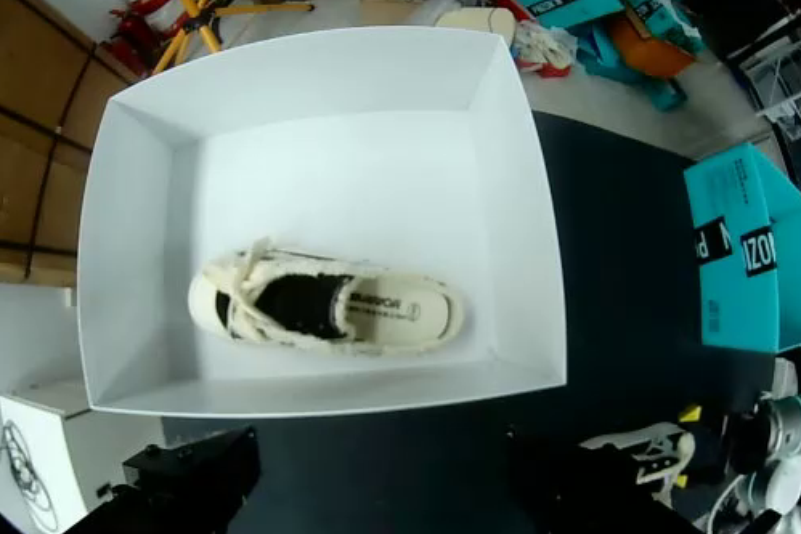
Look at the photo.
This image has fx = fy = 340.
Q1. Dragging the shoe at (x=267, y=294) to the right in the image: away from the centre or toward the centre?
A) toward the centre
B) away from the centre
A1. A

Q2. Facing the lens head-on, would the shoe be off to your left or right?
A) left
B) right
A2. B

